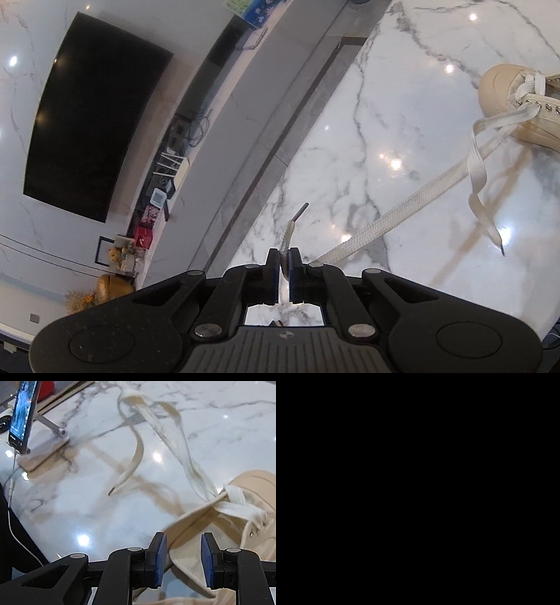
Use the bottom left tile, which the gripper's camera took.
[request] If you measured straight from the notebook located at (70, 386) to the stand located at (49, 425) with a ruler, what would you get? (in m) A rough figure will do. Number only.
[reply] 0.21
[request] How far away from the viewer does the stand located at (49, 425) sit? (in m) A rough figure will do. Number only.
[reply] 0.47
[request] Give the depth of the spot at pixel (124, 468) relative to the camera. (in m) A rough figure will do. Number only.
[reply] 0.41
[request] How far away does the notebook located at (70, 386) sit from the point where this was shot? (in m) A rough figure will do. Number only.
[reply] 0.62
[request] For this image, determine the depth of the beige canvas shoe located at (270, 499). (in m) A rough figure will do. Number only.
[reply] 0.25
[request] Can you estimate how far the spot at pixel (121, 491) is from the beige canvas shoe located at (270, 499)? (in m) A rough figure will do. Number only.
[reply] 0.21
[request] Could you work out the distance between the spot at pixel (201, 437) and the spot at pixel (53, 408)? (in m) A rough figure will do. Number only.
[reply] 0.38
